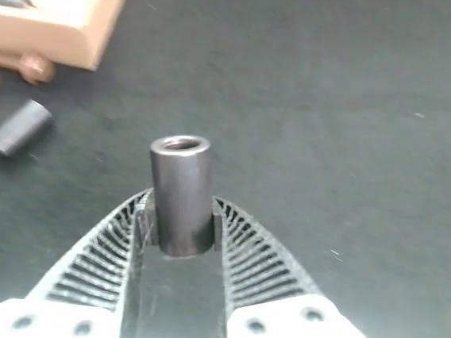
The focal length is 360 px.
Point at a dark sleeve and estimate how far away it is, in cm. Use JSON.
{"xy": [181, 190], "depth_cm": 11.0}
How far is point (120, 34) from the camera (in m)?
0.277
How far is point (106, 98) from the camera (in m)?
0.249
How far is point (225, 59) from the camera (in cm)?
27.0
